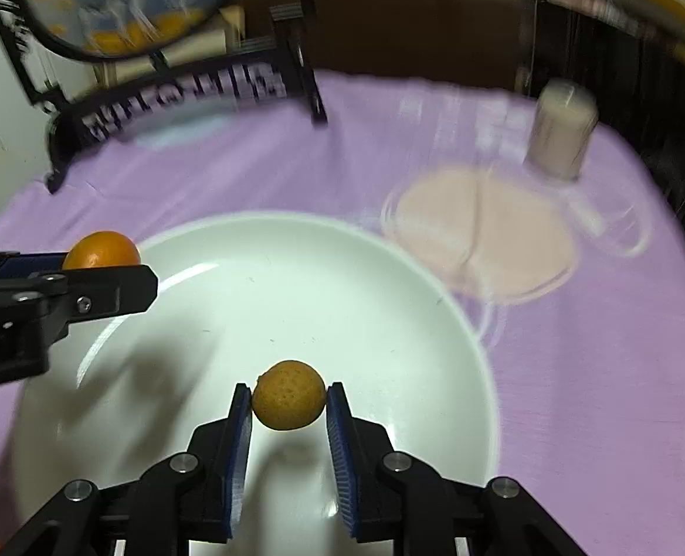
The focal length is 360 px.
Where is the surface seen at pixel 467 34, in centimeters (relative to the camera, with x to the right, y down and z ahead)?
(36.9, -67.3, 79.3)

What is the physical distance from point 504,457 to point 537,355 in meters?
0.07

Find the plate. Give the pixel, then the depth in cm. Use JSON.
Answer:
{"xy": [297, 285], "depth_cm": 22.3}

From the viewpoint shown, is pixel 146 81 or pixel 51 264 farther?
pixel 146 81

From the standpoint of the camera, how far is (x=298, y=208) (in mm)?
291

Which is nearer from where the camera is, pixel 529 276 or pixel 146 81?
pixel 529 276

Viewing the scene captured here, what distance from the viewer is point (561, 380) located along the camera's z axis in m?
0.18

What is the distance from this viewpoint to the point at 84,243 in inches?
4.76

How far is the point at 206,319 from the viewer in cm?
21.0

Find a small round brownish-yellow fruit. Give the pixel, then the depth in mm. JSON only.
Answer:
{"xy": [288, 394], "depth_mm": 105}

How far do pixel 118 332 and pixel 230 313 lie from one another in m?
0.08

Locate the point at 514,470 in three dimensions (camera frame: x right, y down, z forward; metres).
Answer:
(0.091, 0.094, 0.149)

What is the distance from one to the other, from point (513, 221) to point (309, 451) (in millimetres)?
232

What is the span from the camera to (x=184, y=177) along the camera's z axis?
1.110 ft

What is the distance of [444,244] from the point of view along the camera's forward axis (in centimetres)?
25.6

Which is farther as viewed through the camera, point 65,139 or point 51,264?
point 65,139

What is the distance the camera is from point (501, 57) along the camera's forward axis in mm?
803

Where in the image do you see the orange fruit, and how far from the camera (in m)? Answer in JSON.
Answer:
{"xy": [101, 249], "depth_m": 0.120}

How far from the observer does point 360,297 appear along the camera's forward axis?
0.689ft

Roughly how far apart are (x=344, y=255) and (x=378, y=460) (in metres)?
0.15
